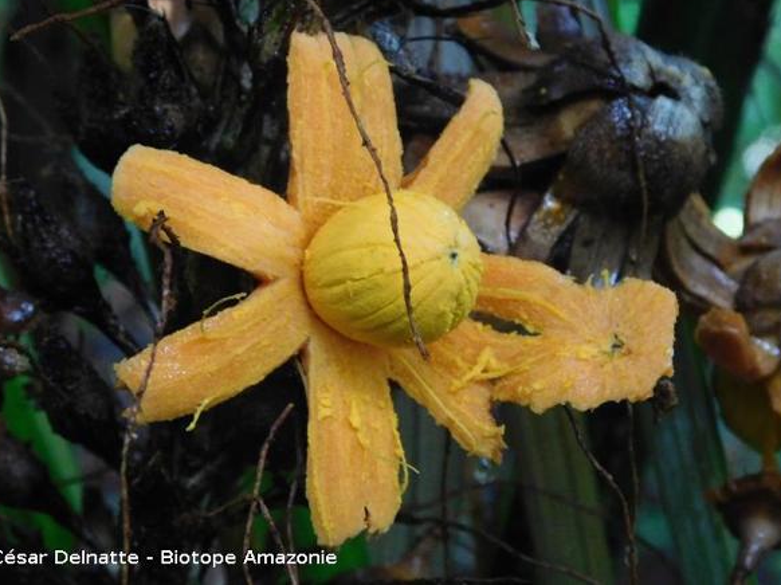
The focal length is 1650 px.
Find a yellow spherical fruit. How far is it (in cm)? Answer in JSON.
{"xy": [377, 269], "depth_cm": 23.9}
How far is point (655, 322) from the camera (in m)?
0.26
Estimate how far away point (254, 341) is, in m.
0.24
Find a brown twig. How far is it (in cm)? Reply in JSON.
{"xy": [377, 165], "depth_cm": 23.5}
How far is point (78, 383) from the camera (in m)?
0.27
